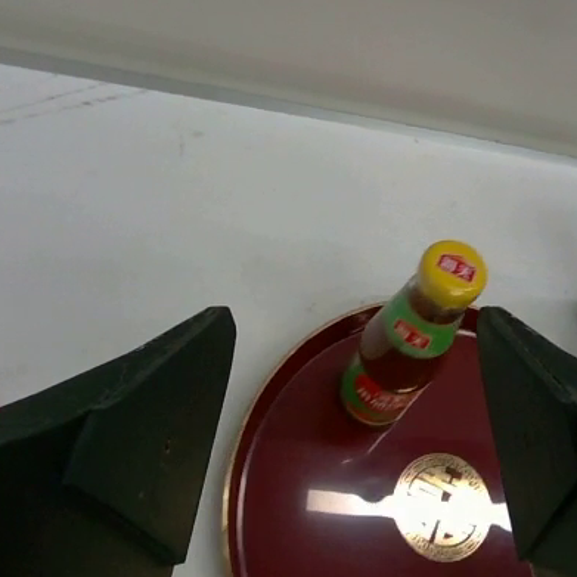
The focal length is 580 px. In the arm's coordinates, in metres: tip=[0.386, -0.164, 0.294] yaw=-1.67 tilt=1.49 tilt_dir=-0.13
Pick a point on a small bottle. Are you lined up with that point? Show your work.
Small bottle: pixel (406, 340)
Where the gripper would land if lowered vertically: (255, 516)
Gap right in the image ≈ 0.060 m
Gap up in the image ≈ 0.066 m
Image right, in the arm's axes = (cos(yaw), sin(yaw)) = (cos(-1.67), sin(-1.67)) = (-0.099, -0.995)
Image up, in the arm's axes = (-sin(yaw), cos(yaw)) = (0.995, -0.099)
Move = gap right * image right + gap up * image up = 0.060 * (-0.099, -0.995) + 0.066 * (0.995, -0.099) = (0.060, -0.066) m
Goal = tip + move = (0.386, -0.164) + (0.060, -0.066) = (0.446, -0.230) m
Length of the move = sqrt(0.060^2 + (-0.066)^2) = 0.089 m
Lined up (within 0.02 m)? 0.089 >= 0.02, so no
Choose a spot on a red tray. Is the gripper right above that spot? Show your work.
Red tray: pixel (347, 512)
Where the gripper would land if lowered vertically: (255, 516)
Gap right in the image ≈ 0.061 m
Gap up in the image ≈ 0.005 m
Image right, in the arm's axes = (cos(yaw), sin(yaw)) = (cos(-1.67), sin(-1.67)) = (-0.099, -0.995)
Image up, in the arm's axes = (-sin(yaw), cos(yaw)) = (0.995, -0.099)
Move = gap right * image right + gap up * image up = 0.061 * (-0.099, -0.995) + 0.005 * (0.995, -0.099) = (-0.001, -0.061) m
Goal = tip + move = (0.386, -0.164) + (-0.001, -0.061) = (0.385, -0.225) m
Length of the move = sqrt((-0.001)^2 + (-0.061)^2) = 0.061 m
Lined up (within 0.02 m)? 0.061 >= 0.02, so no
